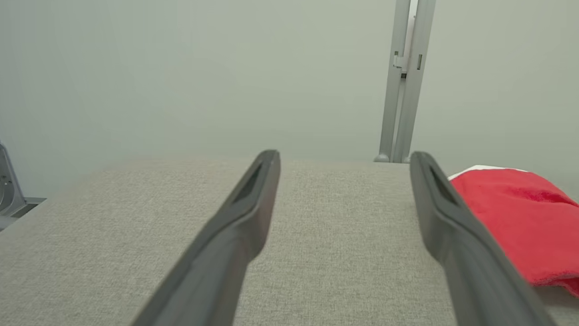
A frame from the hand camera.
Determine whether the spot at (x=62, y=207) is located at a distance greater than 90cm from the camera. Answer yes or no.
no
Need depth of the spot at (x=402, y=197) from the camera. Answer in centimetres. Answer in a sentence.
From the lens, the spot at (x=402, y=197) is about 40.1cm away.
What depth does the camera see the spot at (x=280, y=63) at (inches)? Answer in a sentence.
The spot at (x=280, y=63) has a depth from the camera of 29.7in.
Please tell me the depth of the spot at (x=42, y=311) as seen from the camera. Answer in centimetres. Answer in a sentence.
Seen from the camera, the spot at (x=42, y=311) lies at a depth of 28.2cm.
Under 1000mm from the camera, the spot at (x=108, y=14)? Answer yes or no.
yes
